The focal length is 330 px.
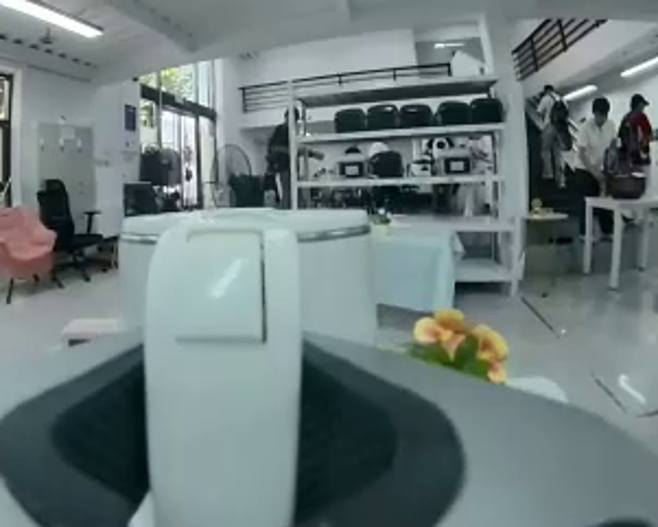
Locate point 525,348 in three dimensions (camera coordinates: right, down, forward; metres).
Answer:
(1.202, 0.553, 2.039)

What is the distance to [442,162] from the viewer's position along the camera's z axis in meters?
2.790

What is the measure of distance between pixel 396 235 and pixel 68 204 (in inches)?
149.54

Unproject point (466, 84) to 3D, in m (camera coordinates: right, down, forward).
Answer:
(1.289, -1.476, 2.631)

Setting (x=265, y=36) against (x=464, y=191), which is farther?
(x=464, y=191)

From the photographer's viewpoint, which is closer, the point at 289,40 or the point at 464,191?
the point at 289,40

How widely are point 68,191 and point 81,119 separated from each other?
1.120m

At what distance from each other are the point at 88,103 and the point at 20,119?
3.685 feet

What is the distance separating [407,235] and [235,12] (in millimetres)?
2715

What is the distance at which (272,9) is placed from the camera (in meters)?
2.645

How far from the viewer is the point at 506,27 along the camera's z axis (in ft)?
8.580

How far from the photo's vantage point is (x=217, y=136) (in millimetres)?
5644

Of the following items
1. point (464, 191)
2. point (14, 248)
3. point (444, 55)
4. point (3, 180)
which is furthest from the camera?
point (444, 55)

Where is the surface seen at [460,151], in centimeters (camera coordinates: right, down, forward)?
(116.0, -89.5, 275.4)

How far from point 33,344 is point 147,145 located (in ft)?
12.608

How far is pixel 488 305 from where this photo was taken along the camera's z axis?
2.710 meters

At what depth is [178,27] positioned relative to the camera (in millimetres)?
2678

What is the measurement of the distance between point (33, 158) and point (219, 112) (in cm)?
358.1

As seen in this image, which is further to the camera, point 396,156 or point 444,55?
point 444,55

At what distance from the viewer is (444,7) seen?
266.0 centimetres

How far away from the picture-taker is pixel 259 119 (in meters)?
6.482

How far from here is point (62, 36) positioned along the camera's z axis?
7.490 feet

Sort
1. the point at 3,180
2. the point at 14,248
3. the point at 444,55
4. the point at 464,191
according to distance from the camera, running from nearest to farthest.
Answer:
the point at 14,248, the point at 3,180, the point at 464,191, the point at 444,55
